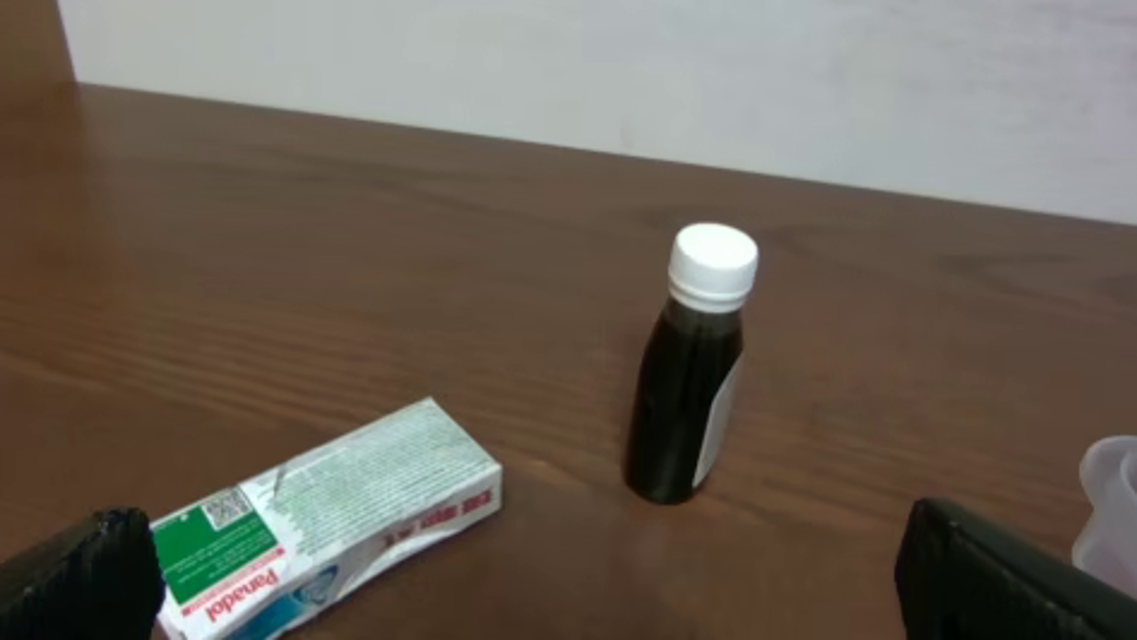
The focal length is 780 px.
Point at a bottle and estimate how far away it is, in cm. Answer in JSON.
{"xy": [688, 390], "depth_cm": 29.0}
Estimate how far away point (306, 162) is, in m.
0.585
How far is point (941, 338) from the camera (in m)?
0.429
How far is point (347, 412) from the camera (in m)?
0.357
